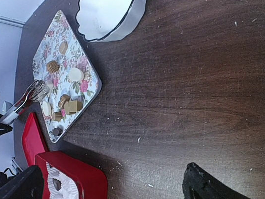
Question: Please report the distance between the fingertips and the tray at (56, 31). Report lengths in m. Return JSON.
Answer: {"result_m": 0.431}

